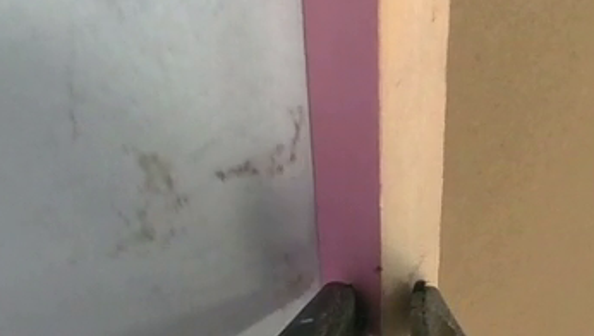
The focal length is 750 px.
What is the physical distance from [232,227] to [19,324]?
0.125 feet

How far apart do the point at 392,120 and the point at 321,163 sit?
2.0 cm

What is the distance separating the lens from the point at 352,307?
0.417 ft

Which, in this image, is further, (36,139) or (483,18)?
(483,18)

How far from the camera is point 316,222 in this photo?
0.491ft

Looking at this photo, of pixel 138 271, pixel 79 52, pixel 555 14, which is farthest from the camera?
pixel 555 14

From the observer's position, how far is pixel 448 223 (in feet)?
0.519

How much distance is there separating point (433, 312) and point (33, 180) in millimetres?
64

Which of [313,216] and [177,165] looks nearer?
[177,165]

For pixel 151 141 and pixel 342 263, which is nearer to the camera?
pixel 151 141

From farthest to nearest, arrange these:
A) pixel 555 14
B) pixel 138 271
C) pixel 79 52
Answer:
pixel 555 14 > pixel 138 271 > pixel 79 52

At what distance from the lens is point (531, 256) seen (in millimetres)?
186

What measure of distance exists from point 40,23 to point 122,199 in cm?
3.1

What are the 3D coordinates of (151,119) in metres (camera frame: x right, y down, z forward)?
(-0.022, -0.007, 0.120)

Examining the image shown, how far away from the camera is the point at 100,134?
11.6 centimetres

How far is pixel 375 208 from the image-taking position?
5.19 inches

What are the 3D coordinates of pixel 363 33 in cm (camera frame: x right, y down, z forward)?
(1.1, -2.1, 11.9)

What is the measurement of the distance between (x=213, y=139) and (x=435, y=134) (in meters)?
0.038

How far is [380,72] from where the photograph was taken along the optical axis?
0.119m

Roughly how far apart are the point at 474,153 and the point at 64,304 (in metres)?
0.085

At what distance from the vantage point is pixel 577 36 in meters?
0.163

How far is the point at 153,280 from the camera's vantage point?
0.434 ft

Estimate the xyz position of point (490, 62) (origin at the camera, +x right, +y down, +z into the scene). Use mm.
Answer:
(39, -21, 147)
